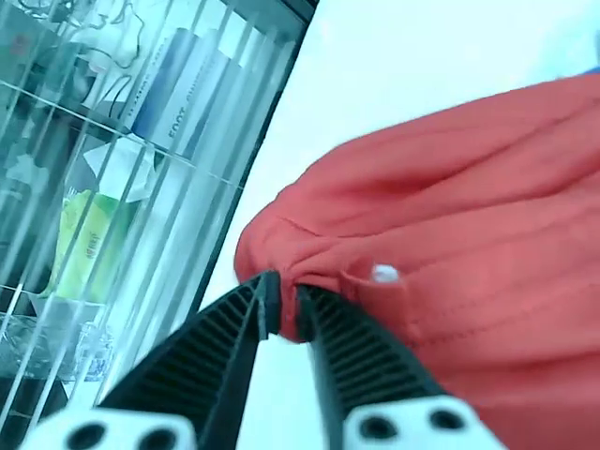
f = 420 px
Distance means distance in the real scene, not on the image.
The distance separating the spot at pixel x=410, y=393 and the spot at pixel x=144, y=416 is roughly 2 inches.
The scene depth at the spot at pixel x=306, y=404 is 10 inches.
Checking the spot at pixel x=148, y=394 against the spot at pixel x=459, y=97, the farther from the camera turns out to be the spot at pixel x=459, y=97.
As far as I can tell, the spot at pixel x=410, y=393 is 3 inches from the camera.
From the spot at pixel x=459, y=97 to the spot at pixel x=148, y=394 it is 9 inches.
